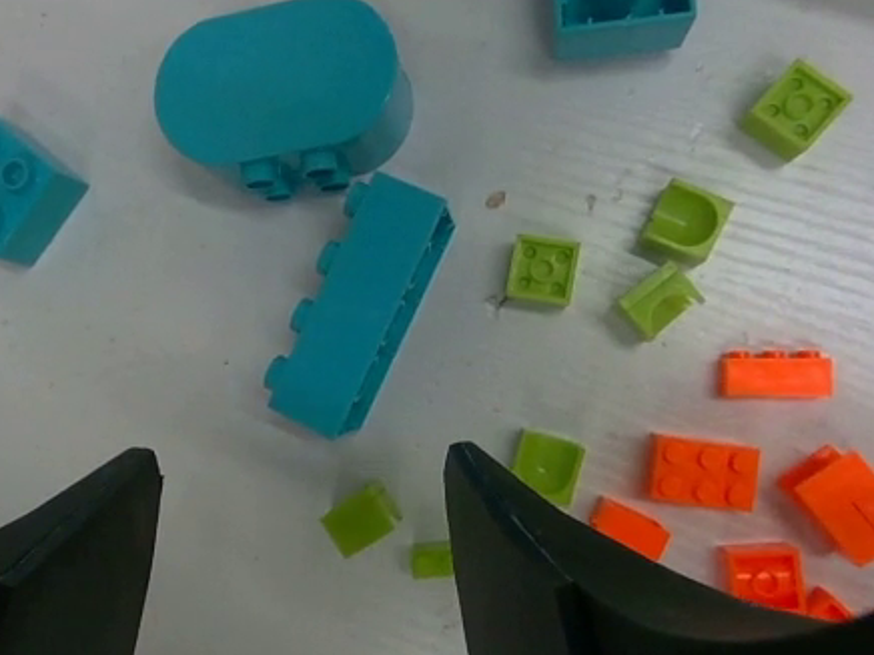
When a scanner sweeps this picture from top to bottom, does it reach the stray green brick at <794, 113> later than the lime-green brick at <546, 463>?
no
Would the tiny green brick at <546, 263> survive a crop that discards everything to the right of the gripper?
no
For a viewer looking at a mirror reflection of this photo, which item sits on the left-hand side, the lime-green brick at <546, 463> or the stray green brick at <794, 113>?
the stray green brick
Which way should the wrist camera pan, left or right, to push the stray green brick at <794, 113> out of the image soonest?
left
In the camera's view, would moving the gripper a little to the right bring it sideways nearer to the lime-green brick at <546, 463>?
yes
